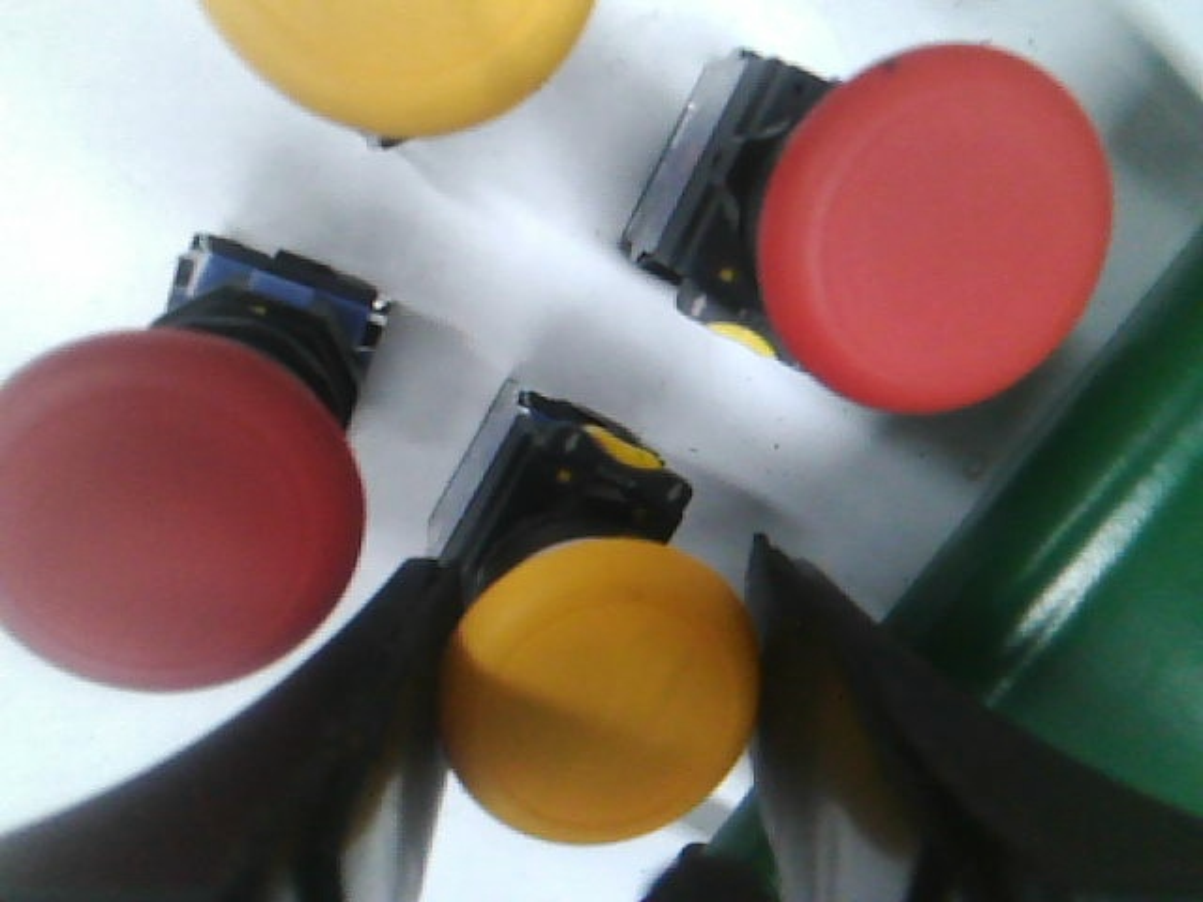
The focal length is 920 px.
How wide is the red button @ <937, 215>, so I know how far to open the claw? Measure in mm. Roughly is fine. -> 38 mm
